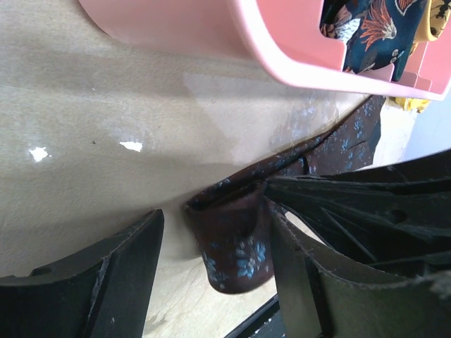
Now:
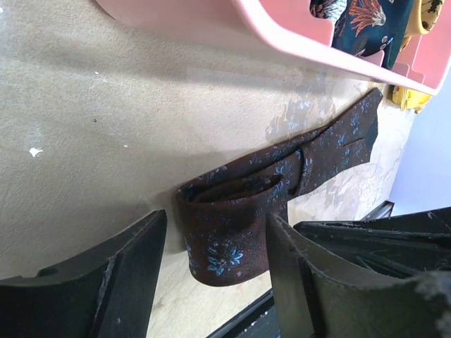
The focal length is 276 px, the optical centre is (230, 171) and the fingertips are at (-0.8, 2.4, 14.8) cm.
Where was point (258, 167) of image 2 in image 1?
[261, 178]
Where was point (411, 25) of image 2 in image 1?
[420, 33]
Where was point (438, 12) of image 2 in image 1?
[447, 17]
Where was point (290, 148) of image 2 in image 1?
[293, 157]
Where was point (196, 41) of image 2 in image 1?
[198, 55]
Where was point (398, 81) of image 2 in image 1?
[406, 93]
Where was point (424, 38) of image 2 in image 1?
[431, 43]
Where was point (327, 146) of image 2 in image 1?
[331, 151]
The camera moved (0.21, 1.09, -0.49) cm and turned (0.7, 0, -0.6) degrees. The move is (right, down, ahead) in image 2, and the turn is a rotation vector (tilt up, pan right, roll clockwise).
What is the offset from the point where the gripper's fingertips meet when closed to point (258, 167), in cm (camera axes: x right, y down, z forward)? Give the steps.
Same point in image 1: (261, 178)
Lens distortion: small
Corrected for the turn = (261, 178) rotated by (-0.7, 0, 0.6) degrees = (261, 182)
Disparity in y = 182 − 167 = 15 px
Pixels from centre = 182 − 171 = 11 px
Depth = (focal length × move down − pixels from centre × move ahead) / disparity = (276 × 1.09 − 11 × (-0.49)) / 15 = (300.84 − (-5.39)) / 15 = 306.23 / 15 = 20.4 cm
Right of the camera = (x − centre x) × depth / focal length = (258 − 230) × 20.4 / 276 = 2.1 cm
Down from the camera = (y − centre y) × depth / focal length = (167 − 171) × 20.4 / 276 = -0.3 cm
Offset = (right, down, depth) − fingertips = (2.1, -0.3, 20.4) − (-0.8, 2.4, 14.8) = (2.9, -2.7, 5.6) cm
Between the fingers? no
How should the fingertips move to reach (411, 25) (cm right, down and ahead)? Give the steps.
Same point in image 1: (420, 33)
Lens distortion: small
Corrected for the turn = (420, 33) rotated by (-0.7, 0, 0.6) degrees = (420, 39)
Disparity in y = 39 − 25 = 14 px
Pixels from centre = 39 − 171 = -132 px
Depth = (focal length × move down − pixels from centre × move ahead) / disparity = (276 × 1.09 − (-132) × (-0.49)) / 14 = (300.84 − 64.68) / 14 = 236.16 / 14 = 16.9 cm
Right of the camera ≈ 11.3 cm
Down from the camera ≈ -9.1 cm
Offset = (right, down, depth) − fingertips = (11.3, -9.1, 16.9) − (-0.8, 2.4, 14.8) = (12.1, -11.5, 2.1) cm
Between the fingers? no
